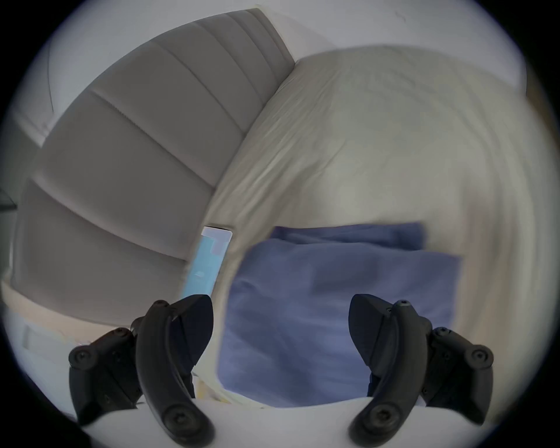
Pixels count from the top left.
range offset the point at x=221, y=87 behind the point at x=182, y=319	21cm
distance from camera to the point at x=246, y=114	36cm
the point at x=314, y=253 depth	17cm
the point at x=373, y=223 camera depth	17cm
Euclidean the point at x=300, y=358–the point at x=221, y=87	49cm
